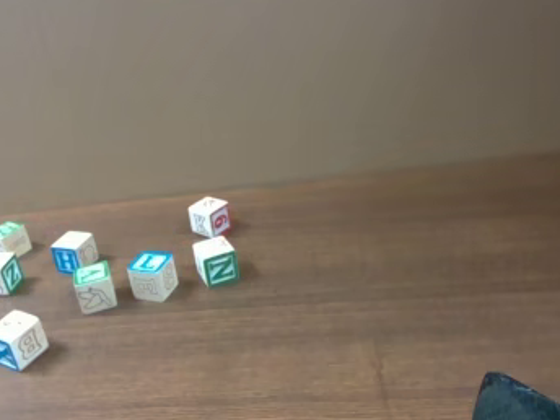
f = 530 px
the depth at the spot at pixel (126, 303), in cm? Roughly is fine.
About 44cm.
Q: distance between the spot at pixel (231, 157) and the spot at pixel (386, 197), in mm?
Around 182mm.
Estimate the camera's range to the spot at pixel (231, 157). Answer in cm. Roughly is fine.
62cm from the camera.
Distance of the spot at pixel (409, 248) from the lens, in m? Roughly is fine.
Its depth is about 0.48m.
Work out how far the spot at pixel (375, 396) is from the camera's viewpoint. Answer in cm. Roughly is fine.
Somewhere near 33cm.
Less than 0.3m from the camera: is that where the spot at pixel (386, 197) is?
no
